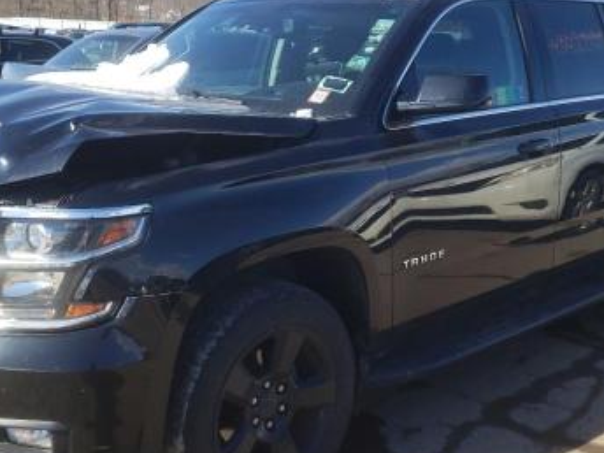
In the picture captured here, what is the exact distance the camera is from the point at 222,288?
2.89m

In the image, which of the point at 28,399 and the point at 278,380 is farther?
the point at 278,380

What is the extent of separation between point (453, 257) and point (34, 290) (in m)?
1.82

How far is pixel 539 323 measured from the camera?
4.27 meters

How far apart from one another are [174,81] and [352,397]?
1.57 m

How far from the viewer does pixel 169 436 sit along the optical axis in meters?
2.76

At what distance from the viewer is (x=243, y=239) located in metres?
2.81

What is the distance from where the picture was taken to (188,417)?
274cm

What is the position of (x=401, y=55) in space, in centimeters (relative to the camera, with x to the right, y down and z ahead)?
(38, -66, 351)

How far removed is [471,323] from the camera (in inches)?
155

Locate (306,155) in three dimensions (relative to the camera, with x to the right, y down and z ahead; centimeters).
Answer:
(1, -25, 311)

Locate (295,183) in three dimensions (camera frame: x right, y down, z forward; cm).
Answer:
(-2, -14, 302)

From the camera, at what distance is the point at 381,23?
3.66 metres

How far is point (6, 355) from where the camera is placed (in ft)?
8.19

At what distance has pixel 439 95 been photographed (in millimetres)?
3361

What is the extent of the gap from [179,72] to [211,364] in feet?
5.47

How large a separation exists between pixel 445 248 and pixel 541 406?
1.15 meters

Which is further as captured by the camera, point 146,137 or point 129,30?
point 129,30

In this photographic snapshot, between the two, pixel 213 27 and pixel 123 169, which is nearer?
pixel 123 169

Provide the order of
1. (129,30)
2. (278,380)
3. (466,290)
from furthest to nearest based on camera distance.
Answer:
(129,30), (466,290), (278,380)

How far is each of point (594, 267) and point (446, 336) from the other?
1.38 meters

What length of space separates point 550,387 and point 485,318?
754 millimetres

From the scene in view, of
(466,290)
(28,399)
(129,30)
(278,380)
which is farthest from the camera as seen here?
(129,30)
